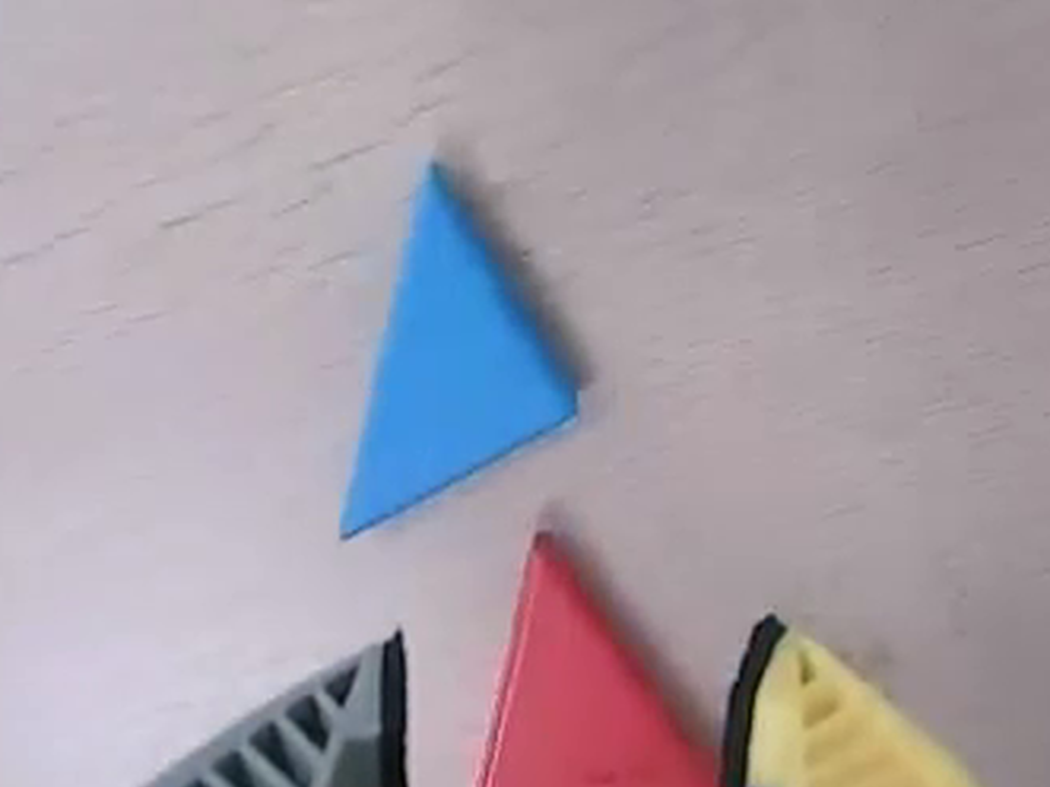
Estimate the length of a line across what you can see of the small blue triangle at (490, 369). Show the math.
True size ~ 2.5 cm
Opposite edges: (380, 346), (578, 389)
Size in pixels = sqrt((578 - 380)**2 + (389 - 346)**2) = 203 px
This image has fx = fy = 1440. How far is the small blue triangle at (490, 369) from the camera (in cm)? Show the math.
Depth = focal length * true size / size in pixels = 1440 * 2.5 / 203 = 17.7 cm
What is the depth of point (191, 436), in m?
0.18
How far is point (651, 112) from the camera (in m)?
0.16
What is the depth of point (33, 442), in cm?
18.4
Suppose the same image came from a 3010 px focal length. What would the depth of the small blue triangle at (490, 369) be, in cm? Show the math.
Depth = focal length * true size / size in pixels = 3010 * 2.5 / 203 = 37.1 cm
